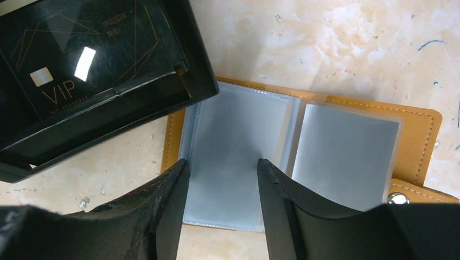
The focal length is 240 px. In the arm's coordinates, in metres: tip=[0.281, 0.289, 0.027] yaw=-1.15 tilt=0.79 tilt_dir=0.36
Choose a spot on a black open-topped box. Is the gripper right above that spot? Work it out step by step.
Black open-topped box: at (106, 66)
Going straight down, the gripper lands at: (223, 161)
Offset right in the picture: about -0.073 m
Offset up in the picture: about 0.060 m
Picture right, in the arm's axes = (cos(yaw), sin(yaw)) = (cos(-1.15), sin(-1.15)) = (0.408, -0.913)
Picture up, in the arm's axes = (-sin(yaw), cos(yaw)) = (0.913, 0.408)
Move = offset right * picture right + offset up * picture up = -0.073 * (0.408, -0.913) + 0.060 * (0.913, 0.408) = (0.025, 0.091) m
Goal = tip + move = (0.281, 0.289) + (0.025, 0.091) = (0.306, 0.380) m
Distance to move = sqrt(0.025^2 + 0.091^2) = 0.094 m
Lined up (within 0.02 m)? 0.094 >= 0.02, so no
